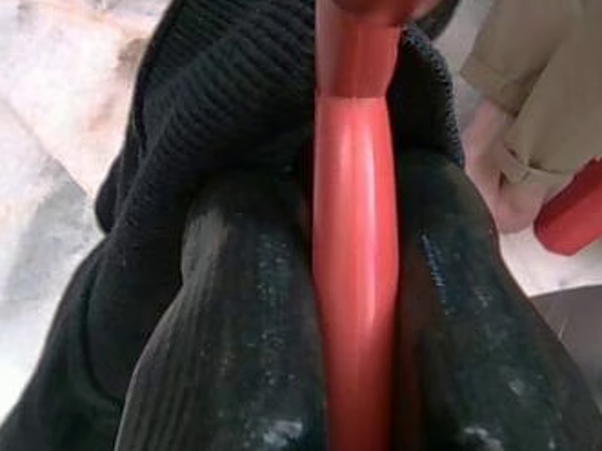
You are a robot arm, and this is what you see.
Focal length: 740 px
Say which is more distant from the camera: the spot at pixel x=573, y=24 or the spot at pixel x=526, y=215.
the spot at pixel x=526, y=215
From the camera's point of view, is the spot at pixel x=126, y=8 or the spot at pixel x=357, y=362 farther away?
the spot at pixel x=126, y=8
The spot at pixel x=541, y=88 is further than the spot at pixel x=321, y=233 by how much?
around 84.9 cm
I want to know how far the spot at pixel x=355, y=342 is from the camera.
around 6.6 cm
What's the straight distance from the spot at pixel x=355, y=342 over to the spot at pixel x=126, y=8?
around 114.2 cm
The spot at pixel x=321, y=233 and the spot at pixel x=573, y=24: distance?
around 94.8 cm
